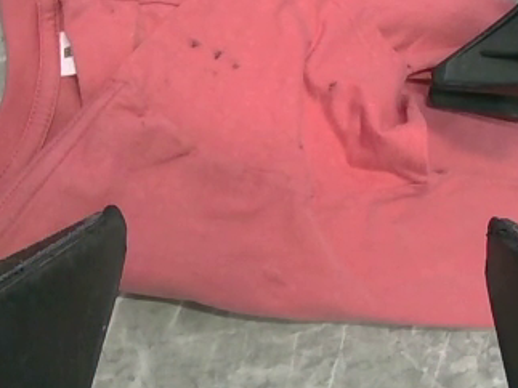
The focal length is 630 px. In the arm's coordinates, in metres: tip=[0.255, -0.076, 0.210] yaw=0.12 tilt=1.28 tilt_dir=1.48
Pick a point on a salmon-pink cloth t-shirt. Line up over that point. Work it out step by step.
Salmon-pink cloth t-shirt: at (210, 63)
Where the gripper would land: (87, 299)
Gap right in the image: about 0.050 m
Gap up in the image: about 0.138 m
Image right, in the arm's axes = (cos(yaw), sin(yaw)) = (cos(0.12), sin(0.12)) = (0.993, 0.120)
Image up, in the arm's axes = (-sin(yaw), cos(yaw)) = (-0.120, 0.993)
Move = gap right * image right + gap up * image up = 0.050 * (0.993, 0.120) + 0.138 * (-0.120, 0.993) = (0.033, 0.143) m
Target = tip + move = (0.255, -0.076) + (0.033, 0.143) = (0.288, 0.067) m
Length of the move = sqrt(0.033^2 + 0.143^2) = 0.147 m
Lined up already (within 0.02 m)? 0.147 >= 0.02, so no
